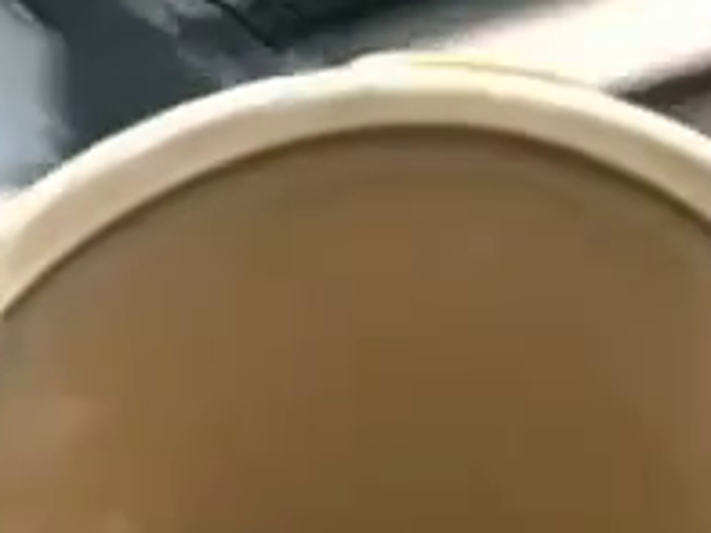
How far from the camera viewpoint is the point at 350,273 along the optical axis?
0.058 m

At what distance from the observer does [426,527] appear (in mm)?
58

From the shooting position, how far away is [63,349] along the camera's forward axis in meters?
0.056

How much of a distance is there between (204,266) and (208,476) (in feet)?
0.034

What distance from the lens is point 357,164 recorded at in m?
0.058

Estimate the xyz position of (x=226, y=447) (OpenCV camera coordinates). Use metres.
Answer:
(-0.007, 0.009, 0.058)

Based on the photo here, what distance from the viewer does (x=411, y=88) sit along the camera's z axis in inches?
2.24

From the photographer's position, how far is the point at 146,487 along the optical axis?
0.057 m

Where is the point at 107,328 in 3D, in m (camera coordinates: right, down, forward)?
(-0.012, 0.003, 0.057)

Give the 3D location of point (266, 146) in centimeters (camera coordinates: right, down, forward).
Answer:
(-0.5, -0.6, 5.7)

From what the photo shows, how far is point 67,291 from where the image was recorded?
0.185 feet

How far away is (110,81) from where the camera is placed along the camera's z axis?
543 mm

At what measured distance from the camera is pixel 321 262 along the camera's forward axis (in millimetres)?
58
